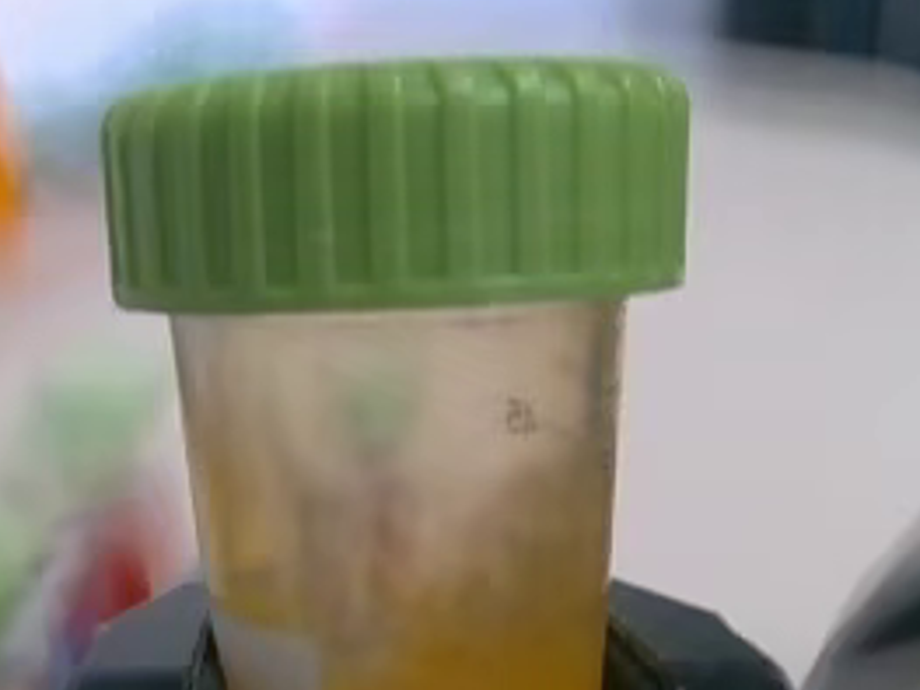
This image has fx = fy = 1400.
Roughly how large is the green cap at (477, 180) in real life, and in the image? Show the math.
Physical size ≈ 3.1 cm
Edges: (110, 200), (683, 170)
Apparent size = √((683 - 110)² + (200 - 170)²) = 574 px
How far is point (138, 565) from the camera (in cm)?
34.1
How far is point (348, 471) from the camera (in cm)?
7.3
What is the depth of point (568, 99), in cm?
6.8
